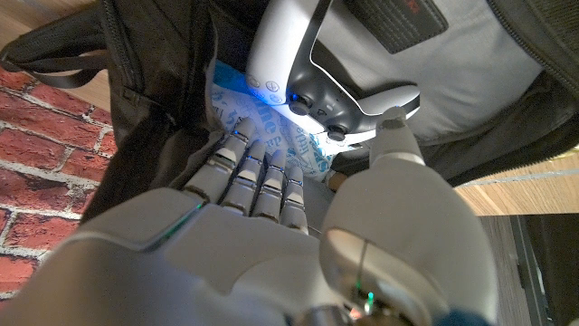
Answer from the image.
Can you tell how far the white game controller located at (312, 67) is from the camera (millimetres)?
151 mm.
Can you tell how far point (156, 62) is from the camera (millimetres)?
142 mm.
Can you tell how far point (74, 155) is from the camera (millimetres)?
447 mm.
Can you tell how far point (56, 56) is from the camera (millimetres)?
273 mm.
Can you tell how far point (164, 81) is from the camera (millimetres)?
151 mm.
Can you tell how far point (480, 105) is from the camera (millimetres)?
168 mm.
